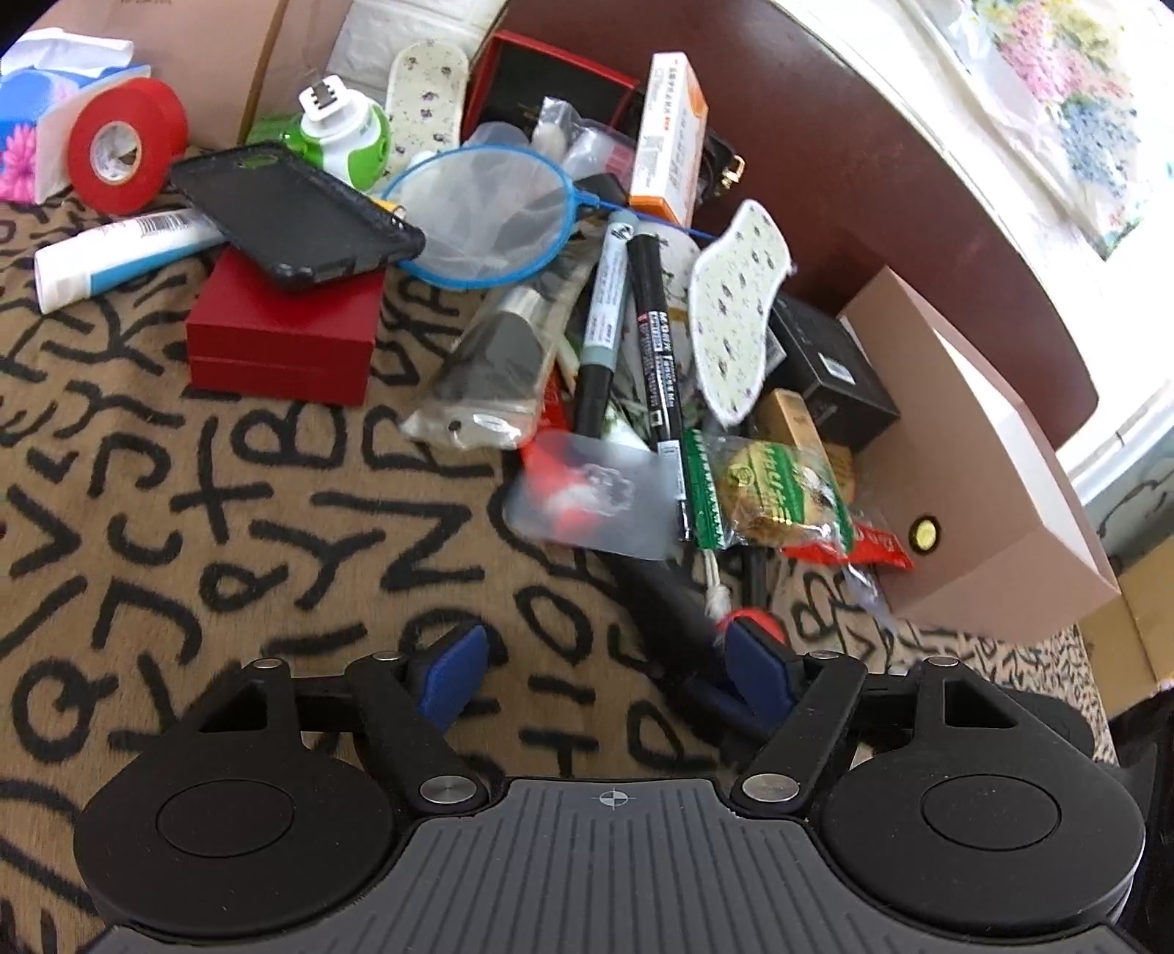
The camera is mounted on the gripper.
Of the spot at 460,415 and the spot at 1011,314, the spot at 460,415 is lower.
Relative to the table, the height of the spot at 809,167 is 14.7 centimetres.
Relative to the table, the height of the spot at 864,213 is 14.6 centimetres.
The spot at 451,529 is 0.0 centimetres above the table.
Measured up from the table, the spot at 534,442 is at 1.8 centimetres.
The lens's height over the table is 15.5 centimetres.
